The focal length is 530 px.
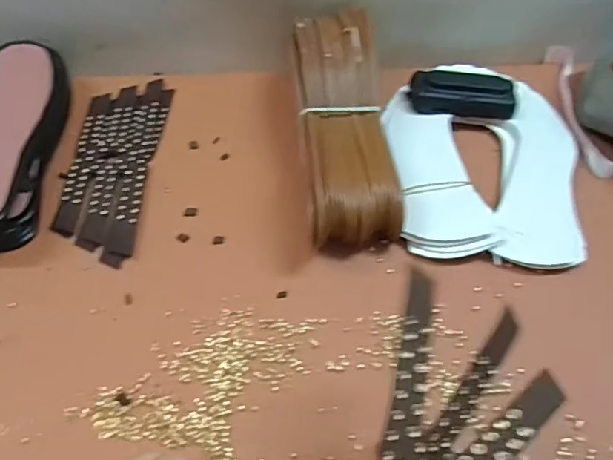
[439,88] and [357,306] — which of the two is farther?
[439,88]

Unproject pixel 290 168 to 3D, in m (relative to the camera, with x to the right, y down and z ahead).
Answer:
(-0.016, -0.059, 0.512)

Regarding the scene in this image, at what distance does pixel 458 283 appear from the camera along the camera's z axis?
0.45m

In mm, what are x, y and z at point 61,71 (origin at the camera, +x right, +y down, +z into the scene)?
(-240, -154, 515)

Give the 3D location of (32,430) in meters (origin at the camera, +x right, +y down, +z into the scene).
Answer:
(-0.186, 0.136, 0.356)

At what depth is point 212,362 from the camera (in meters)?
0.39

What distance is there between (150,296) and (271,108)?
0.783 feet

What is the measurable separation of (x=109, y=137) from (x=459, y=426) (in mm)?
403

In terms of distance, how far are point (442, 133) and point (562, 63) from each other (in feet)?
0.69

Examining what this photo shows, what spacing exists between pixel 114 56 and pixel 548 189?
473mm

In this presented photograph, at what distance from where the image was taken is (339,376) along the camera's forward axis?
0.39 metres

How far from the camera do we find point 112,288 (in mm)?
424

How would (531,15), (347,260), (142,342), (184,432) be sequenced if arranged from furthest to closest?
(531,15) → (347,260) → (142,342) → (184,432)

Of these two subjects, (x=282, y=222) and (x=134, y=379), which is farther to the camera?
(x=282, y=222)

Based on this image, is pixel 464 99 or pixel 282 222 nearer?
pixel 282 222

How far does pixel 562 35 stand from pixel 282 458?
22.08 inches

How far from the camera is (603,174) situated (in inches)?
20.99

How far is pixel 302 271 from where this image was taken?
44.7 centimetres

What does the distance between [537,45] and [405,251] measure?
0.34m

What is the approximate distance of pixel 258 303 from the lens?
1.391 ft

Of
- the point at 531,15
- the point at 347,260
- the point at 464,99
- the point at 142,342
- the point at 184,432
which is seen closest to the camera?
the point at 184,432

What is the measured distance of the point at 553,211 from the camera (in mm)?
481

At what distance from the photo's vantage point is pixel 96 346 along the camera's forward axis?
39.2 cm
